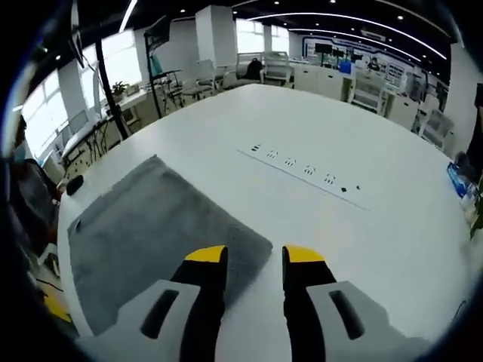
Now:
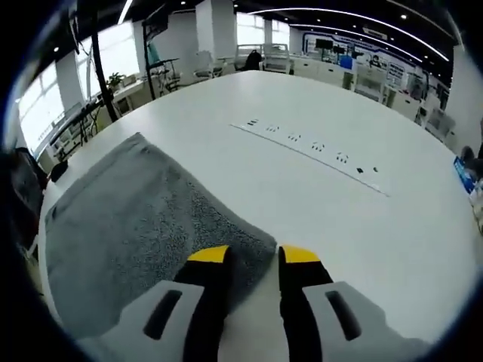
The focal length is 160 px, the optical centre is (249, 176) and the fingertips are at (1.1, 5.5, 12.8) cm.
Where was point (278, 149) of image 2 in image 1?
[276, 174]
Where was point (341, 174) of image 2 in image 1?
[329, 194]
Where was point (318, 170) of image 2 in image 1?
[308, 191]
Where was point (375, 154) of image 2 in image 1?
[363, 173]
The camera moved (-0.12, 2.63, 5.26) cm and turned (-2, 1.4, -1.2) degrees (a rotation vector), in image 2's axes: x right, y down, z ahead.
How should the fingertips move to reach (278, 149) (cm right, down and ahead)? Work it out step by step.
In image 1: (276, 174)
Lens distortion: small
With the camera's turn undone = (276, 174) rotated by (2, -1.4, 1.2) degrees = (272, 169)
Shift in y = 169 - 149 = 20 px
Pixels from centre = 169 - 176 = -7 px
Depth = (focal length · move down - pixels from centre · move ahead) / shift = (160 · 2.63 - (-7) · 5.26) / 20 = (420.8 - (-36.82)) / 20 = 457.62 / 20 = 22.9 cm
Right of the camera ≈ 4.3 cm
Down from the camera ≈ -3.9 cm
From the fingertips = (right, down, depth) - fingertips = (4.3, -3.9, 22.9) - (1.1, 5.5, 12.8) = (3.2, -9.4, 10.1) cm
Would the fingertips close on that exact spot? no
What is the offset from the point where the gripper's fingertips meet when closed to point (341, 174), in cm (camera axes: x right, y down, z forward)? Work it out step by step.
In image 1: (329, 194)
Lens distortion: too large to triangulate
Estimated depth ≈ 18.6 cm
Right of the camera ≈ 12.1 cm
Down from the camera ≈ -0.2 cm
From the fingertips = (right, down, depth) - fingertips = (12.1, -0.2, 18.6) - (1.1, 5.5, 12.8) = (11.0, -5.7, 5.8) cm
Would the fingertips close on that exact spot? no
